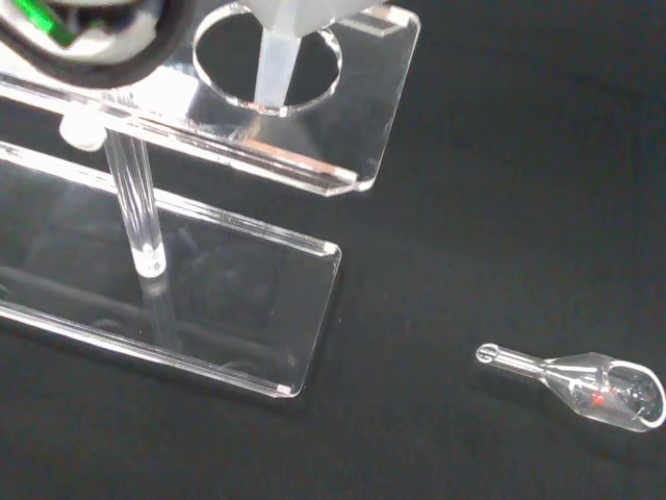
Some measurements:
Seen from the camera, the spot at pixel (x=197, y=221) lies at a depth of 37.8 cm.
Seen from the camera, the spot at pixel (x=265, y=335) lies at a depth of 35.1 cm.
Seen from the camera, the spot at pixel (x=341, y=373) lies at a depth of 34.9 cm.
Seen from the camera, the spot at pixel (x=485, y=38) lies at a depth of 49.2 cm.
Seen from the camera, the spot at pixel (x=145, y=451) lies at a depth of 31.5 cm.
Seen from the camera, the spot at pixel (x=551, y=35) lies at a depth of 50.4 cm.
